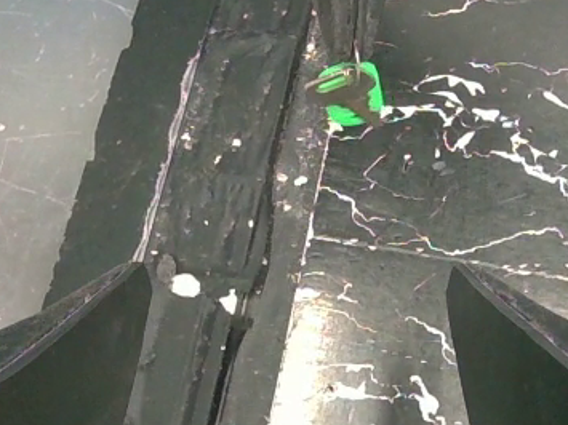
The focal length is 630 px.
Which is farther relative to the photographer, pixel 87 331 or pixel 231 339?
pixel 231 339

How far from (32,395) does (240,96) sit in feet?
1.054

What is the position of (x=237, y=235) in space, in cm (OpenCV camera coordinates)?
(-2.7, 1.3, 37.0)

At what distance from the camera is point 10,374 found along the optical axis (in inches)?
3.27

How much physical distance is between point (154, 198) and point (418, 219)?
158 mm

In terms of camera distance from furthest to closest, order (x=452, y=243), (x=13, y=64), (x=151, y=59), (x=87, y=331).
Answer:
(x=13, y=64) → (x=151, y=59) → (x=452, y=243) → (x=87, y=331)

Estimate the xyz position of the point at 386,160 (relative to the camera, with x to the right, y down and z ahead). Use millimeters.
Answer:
(59, -30, 358)

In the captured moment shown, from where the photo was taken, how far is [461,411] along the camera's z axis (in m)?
0.312

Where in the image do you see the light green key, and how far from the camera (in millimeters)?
(352,96), 226 millimeters

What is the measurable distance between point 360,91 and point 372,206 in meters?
0.133

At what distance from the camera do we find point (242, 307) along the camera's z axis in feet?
1.175

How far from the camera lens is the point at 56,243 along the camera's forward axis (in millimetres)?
391

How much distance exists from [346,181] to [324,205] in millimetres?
19

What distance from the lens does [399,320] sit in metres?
0.331

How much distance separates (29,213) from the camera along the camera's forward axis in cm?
40.2

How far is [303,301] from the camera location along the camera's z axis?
346 mm

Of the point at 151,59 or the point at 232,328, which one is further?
the point at 151,59

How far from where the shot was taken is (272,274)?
36.0 cm
